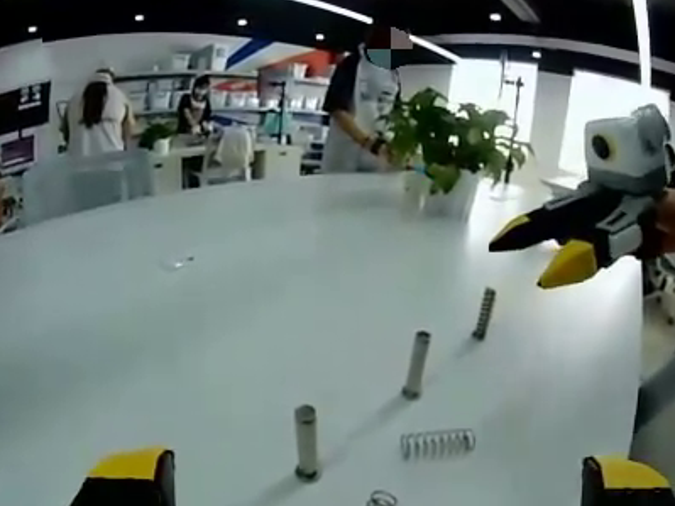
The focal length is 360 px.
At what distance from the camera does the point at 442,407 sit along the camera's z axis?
25.7 cm

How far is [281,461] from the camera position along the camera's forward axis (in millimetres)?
205

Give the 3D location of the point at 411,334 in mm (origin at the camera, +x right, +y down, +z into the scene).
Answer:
(77, 84, 360)

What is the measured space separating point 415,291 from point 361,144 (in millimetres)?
1250

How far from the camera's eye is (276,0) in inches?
167.41

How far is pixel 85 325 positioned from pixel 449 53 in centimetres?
627.0

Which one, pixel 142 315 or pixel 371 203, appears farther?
pixel 371 203

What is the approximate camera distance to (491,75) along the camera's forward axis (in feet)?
15.598

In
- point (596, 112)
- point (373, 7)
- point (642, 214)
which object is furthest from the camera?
point (373, 7)

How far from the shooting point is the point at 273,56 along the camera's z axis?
4.735 metres

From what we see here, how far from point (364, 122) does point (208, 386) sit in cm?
154.3

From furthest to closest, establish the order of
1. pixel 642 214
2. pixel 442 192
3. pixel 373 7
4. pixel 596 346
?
pixel 373 7 > pixel 442 192 > pixel 596 346 > pixel 642 214

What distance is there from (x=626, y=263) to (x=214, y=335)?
903mm

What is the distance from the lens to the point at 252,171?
3.003 meters

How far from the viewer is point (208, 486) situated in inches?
7.09

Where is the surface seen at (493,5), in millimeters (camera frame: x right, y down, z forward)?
(1932, -3478, 3711)

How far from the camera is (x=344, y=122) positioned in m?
1.587

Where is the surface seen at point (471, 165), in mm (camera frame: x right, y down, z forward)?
(325, -226, 831)

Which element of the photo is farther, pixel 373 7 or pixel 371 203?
pixel 373 7

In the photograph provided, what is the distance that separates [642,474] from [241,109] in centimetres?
512.2

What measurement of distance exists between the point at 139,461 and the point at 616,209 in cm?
35.7

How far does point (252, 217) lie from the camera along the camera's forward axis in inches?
30.39

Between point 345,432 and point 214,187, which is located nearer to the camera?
point 345,432
